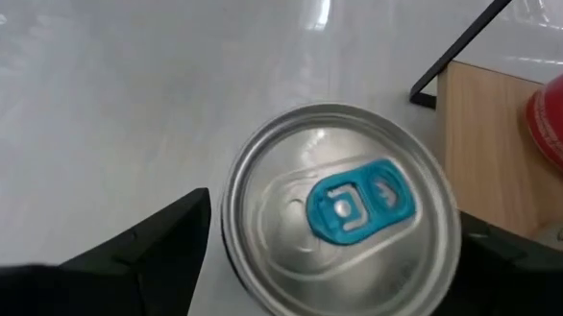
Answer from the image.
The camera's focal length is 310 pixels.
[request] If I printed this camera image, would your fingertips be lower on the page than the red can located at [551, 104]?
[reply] Yes.
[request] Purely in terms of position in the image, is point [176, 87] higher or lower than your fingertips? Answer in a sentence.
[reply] Point [176, 87] is higher in the image.
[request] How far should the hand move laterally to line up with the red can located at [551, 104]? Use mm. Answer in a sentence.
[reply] The arm's lateral step to align the jaws with the red can located at [551, 104] is 144 mm right.
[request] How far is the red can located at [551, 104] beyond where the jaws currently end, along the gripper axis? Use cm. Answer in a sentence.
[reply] Depth-wise, along the approach, the red can located at [551, 104] lies in front of the fingers by 7.2 cm.
